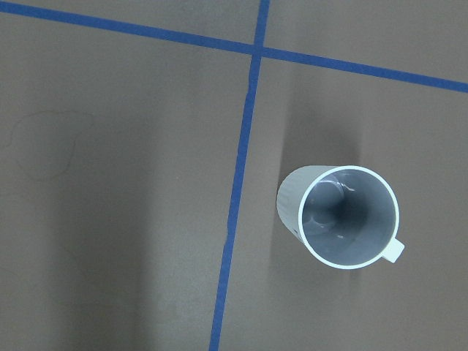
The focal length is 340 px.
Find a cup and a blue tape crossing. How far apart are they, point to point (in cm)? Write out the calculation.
Cup: pixel (344, 216), depth ≈ 35.9 cm
Blue tape crossing: pixel (254, 50), depth ≈ 34.9 cm
Offset in the image plane ≈ 19.7 cm
Depth offset = 35.9 − 34.9 = 1.0 cm
Distance = √(offset in the image plane² + depth offset²) = √(19.7² + 1.0²) = 19.7 cm
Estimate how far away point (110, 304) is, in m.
0.351
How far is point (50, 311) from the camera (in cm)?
34.6
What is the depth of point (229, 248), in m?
0.360
